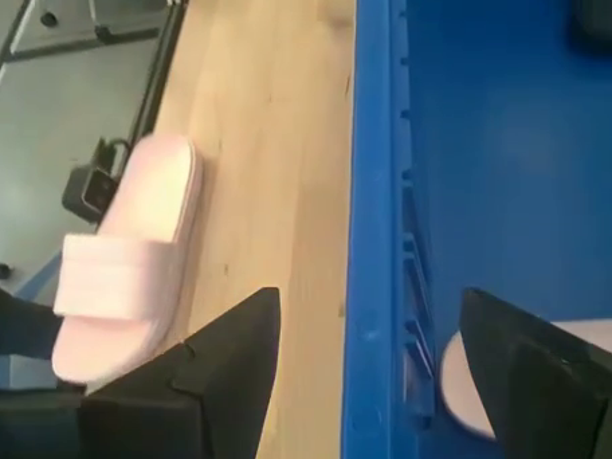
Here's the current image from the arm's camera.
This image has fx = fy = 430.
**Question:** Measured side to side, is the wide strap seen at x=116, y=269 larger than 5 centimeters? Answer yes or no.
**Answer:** yes

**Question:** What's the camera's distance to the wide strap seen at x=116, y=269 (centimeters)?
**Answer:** about 38.0 centimeters

